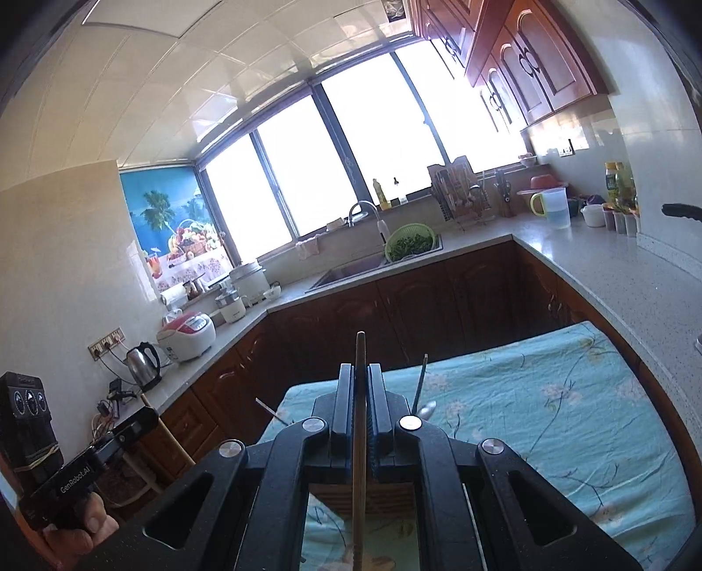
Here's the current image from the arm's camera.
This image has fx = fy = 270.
How far is point [394, 307] from where the picture was taken? Roughly is fine.

1.4 m

Which object lies further away from the lens, point [301, 226] or point [431, 345]?

point [301, 226]

Point [167, 132] and point [270, 132]: how much farther off is the second one? Roughly is fine.

0.5 m

Camera distance of point [167, 360]? Roughly is fine.

1.2 m

